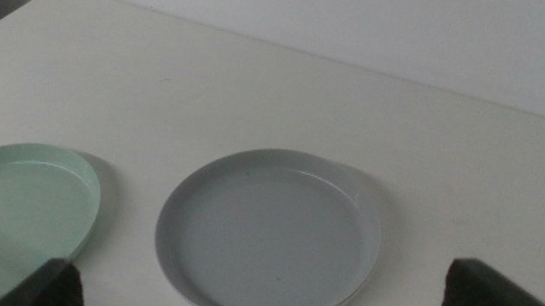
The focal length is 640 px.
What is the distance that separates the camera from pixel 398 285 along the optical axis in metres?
0.51

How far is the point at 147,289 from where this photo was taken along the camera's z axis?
515mm

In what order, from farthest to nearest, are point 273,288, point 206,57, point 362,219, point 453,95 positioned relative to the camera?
1. point 206,57
2. point 453,95
3. point 362,219
4. point 273,288

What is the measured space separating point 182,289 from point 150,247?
68mm

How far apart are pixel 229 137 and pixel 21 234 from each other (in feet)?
0.72

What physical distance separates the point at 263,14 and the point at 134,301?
1.275 feet

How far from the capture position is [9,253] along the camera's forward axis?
54.8cm

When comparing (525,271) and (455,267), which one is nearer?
(455,267)

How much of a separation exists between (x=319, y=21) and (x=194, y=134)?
0.20m

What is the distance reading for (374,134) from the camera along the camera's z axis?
631mm

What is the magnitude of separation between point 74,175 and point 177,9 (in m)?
0.30

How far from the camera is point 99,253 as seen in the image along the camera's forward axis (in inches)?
21.44

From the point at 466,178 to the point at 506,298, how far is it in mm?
503

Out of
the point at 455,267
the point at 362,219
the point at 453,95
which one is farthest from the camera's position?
the point at 453,95

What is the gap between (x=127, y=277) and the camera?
0.53m

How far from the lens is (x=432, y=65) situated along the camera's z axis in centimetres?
68.4

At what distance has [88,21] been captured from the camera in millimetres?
829

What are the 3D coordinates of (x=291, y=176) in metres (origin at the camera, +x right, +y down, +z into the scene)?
(0.017, 0.022, 0.593)

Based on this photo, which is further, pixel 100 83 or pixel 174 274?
pixel 100 83

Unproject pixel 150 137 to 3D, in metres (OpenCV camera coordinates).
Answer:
(-0.126, -0.016, 0.650)

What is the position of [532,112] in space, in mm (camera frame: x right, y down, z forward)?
(256, -41, 654)

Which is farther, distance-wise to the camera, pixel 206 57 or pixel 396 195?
pixel 206 57

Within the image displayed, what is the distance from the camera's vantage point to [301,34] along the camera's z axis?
0.74 m
